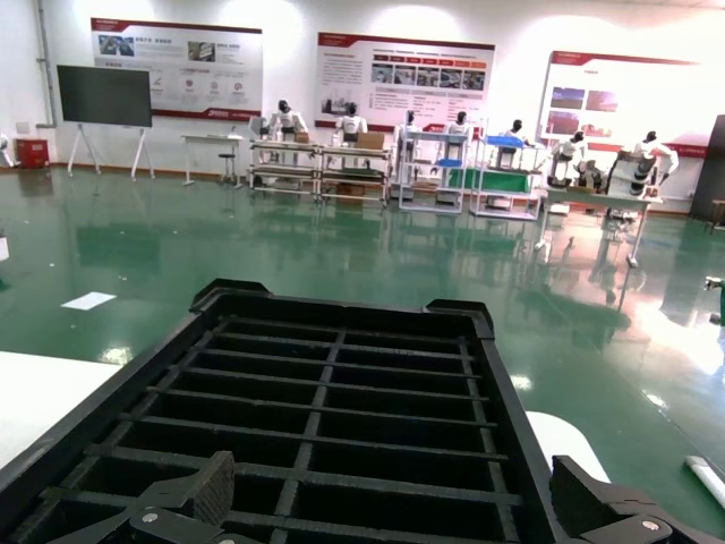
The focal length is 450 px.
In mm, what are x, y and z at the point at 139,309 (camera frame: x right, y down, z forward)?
(-1298, 202, 2547)

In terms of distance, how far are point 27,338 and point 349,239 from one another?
2.657 metres

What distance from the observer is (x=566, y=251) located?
4.525 m

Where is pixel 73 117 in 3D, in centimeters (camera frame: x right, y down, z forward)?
(-401.8, -217.1, 604.3)

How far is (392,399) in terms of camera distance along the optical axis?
409 millimetres

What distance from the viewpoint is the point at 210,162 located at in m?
6.468

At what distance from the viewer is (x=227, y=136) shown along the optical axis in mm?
6266

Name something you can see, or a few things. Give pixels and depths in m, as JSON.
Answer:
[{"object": "tray", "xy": [68, 426], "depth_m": 0.310}]

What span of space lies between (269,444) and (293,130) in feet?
20.084

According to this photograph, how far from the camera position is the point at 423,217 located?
5.444 m

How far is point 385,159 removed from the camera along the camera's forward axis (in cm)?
576.2

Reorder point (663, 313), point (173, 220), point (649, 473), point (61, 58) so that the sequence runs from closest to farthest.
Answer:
1. point (649, 473)
2. point (663, 313)
3. point (173, 220)
4. point (61, 58)

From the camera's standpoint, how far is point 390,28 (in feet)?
19.395

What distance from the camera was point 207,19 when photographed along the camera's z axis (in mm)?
6026

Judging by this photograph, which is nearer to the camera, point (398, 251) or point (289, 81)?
point (398, 251)

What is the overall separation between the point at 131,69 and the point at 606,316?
638.4cm

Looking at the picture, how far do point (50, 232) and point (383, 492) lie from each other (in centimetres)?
443.6

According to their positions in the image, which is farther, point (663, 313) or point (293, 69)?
point (293, 69)
